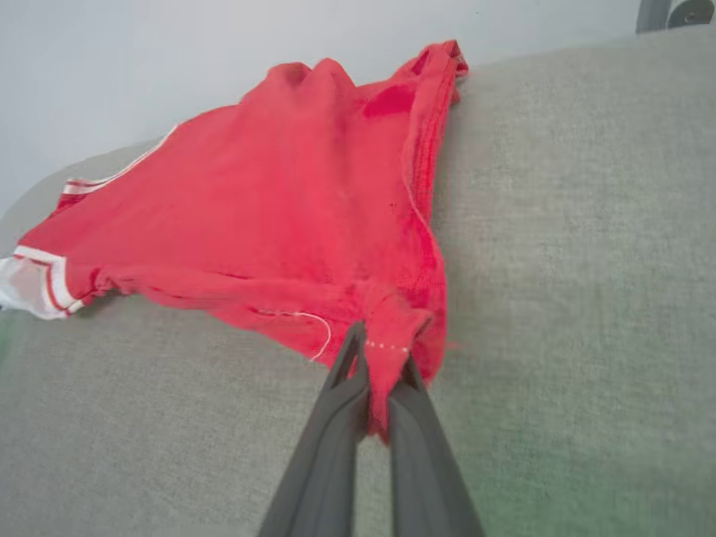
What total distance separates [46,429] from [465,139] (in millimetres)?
325

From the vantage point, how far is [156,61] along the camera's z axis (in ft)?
1.697

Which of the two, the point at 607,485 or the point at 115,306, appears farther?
the point at 115,306

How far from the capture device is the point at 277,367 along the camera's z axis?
0.182 meters

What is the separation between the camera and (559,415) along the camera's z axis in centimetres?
13.1

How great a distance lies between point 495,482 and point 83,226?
0.381 metres

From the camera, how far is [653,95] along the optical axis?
187mm

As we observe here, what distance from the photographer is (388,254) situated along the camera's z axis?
177 millimetres

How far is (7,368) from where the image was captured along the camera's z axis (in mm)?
285

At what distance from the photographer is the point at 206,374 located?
0.652 feet

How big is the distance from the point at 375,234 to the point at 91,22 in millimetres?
566

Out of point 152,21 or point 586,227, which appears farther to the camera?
point 152,21

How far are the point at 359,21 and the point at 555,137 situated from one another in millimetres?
322

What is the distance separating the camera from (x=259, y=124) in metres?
0.284

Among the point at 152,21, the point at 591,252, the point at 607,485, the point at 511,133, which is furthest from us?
the point at 152,21

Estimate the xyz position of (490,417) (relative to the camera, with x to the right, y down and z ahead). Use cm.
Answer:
(5.1, 5.7, 13.9)

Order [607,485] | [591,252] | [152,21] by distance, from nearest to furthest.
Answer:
[607,485], [591,252], [152,21]

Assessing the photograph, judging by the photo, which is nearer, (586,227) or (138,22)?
(586,227)

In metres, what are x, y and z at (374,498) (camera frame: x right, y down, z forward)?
(0.006, 0.089, 0.141)

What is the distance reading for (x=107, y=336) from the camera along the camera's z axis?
0.249m

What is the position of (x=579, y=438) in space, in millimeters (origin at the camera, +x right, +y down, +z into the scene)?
(78, 60, 125)

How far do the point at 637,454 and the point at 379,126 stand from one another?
0.208 m

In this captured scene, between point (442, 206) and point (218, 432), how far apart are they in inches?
6.37
